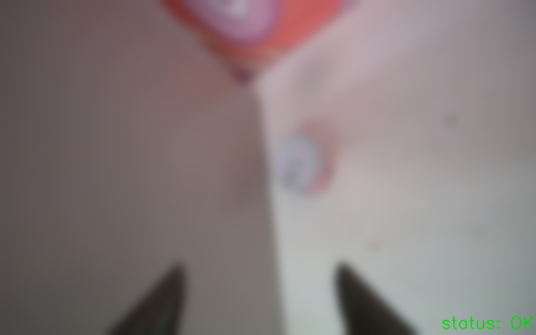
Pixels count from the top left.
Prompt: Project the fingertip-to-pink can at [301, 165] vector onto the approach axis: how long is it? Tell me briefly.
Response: Around 0.169 m to go.

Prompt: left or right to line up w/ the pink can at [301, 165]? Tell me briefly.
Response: Right, no doubt.

